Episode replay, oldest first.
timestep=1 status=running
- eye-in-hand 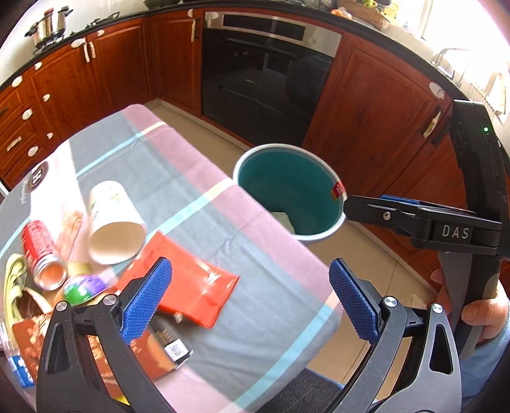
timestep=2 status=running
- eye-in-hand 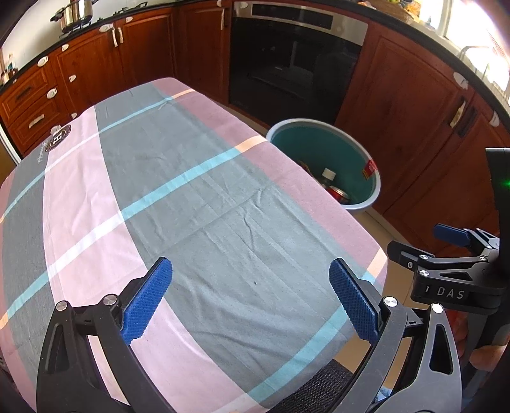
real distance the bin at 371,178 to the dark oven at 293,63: 0.546 meters
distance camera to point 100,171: 0.205 meters
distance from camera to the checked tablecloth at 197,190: 0.199 meters
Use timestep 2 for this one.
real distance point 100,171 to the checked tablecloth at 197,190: 0.149 meters
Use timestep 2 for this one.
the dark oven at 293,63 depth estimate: 0.579 meters
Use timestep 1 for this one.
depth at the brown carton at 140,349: 0.122 meters
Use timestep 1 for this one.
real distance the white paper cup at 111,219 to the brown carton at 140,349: 0.126 meters
